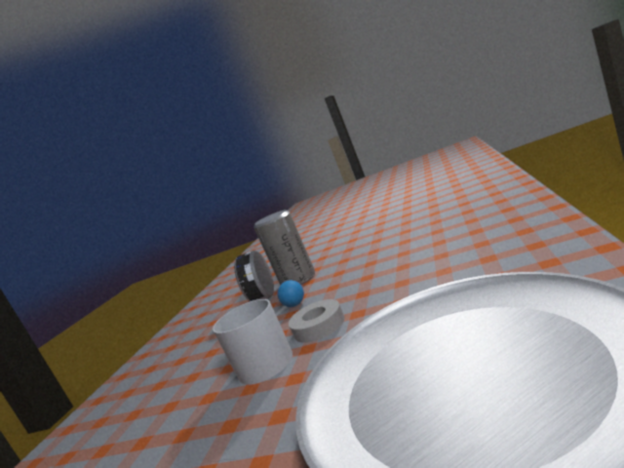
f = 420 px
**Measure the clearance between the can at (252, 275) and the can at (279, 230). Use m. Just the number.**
0.01

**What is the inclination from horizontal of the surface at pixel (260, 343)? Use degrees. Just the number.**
89

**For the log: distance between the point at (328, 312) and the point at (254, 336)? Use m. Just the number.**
0.10

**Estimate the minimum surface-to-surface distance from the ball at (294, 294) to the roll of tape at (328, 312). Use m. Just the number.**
0.05

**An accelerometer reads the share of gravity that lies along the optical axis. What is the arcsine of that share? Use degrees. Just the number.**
12

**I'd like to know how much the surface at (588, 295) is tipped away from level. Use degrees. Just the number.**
23

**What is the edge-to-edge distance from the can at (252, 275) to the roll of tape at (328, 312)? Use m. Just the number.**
0.14

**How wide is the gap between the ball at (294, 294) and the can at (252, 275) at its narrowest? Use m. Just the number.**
0.05

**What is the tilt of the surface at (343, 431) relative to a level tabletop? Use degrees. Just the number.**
15

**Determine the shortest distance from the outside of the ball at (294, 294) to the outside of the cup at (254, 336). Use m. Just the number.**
0.10

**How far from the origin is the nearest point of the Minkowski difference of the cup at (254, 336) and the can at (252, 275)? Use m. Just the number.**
0.16

